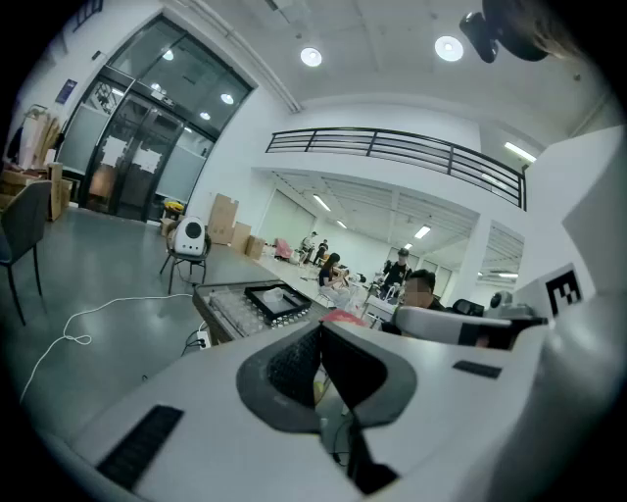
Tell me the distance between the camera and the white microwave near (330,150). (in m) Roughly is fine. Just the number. White microwave not visible.
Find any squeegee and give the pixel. No squeegee visible.
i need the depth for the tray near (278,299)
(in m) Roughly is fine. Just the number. 0.7
